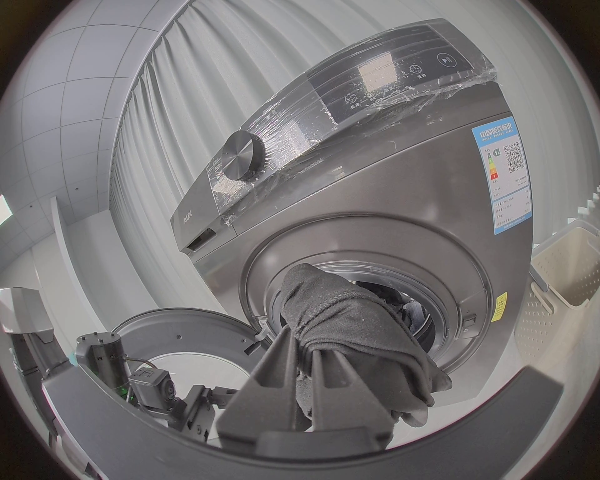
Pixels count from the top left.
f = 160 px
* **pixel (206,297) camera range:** 138.7 cm
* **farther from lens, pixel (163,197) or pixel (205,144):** Pixel (163,197)
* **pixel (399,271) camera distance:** 18.0 cm
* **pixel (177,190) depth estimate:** 100.9 cm
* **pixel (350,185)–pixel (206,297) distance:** 168.7 cm
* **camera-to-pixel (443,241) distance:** 14.2 cm
